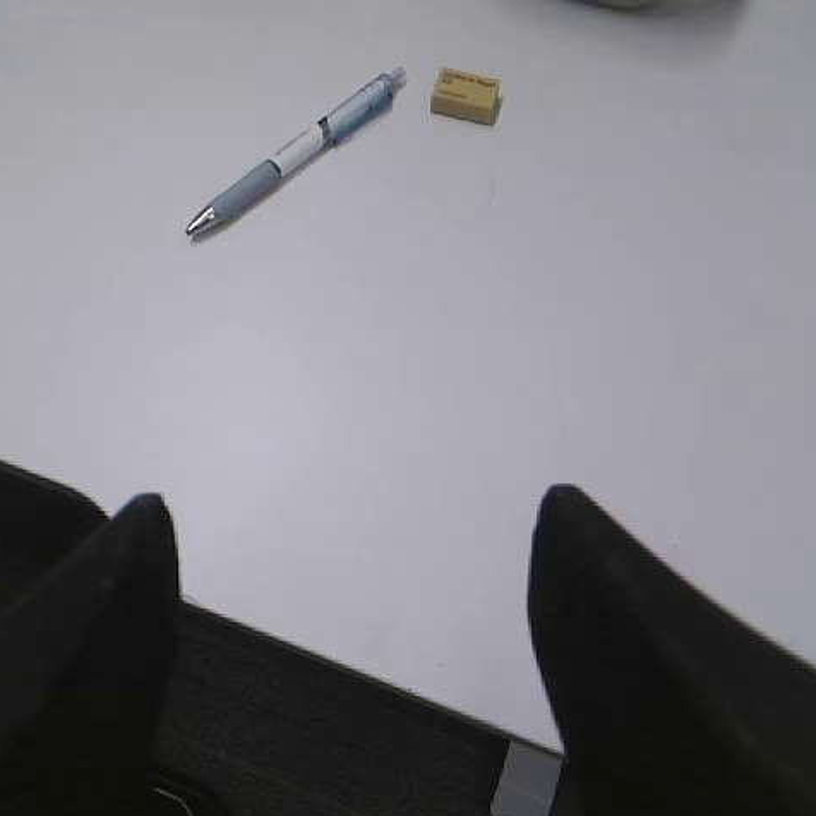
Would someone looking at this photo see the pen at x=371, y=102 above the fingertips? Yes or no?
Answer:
yes
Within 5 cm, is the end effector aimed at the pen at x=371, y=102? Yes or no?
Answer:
yes
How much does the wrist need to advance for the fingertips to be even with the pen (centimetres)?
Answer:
34.5
